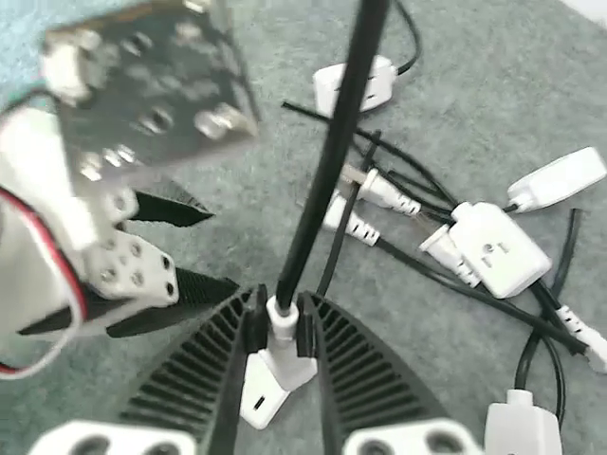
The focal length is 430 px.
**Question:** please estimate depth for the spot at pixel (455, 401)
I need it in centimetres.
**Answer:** 22.4cm

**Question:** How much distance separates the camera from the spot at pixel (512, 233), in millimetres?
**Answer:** 227mm

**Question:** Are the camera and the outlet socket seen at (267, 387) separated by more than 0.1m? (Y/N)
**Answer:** Y

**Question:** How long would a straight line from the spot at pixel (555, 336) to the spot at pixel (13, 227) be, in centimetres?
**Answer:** 24.9cm

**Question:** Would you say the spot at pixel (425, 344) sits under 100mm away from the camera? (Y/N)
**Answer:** N

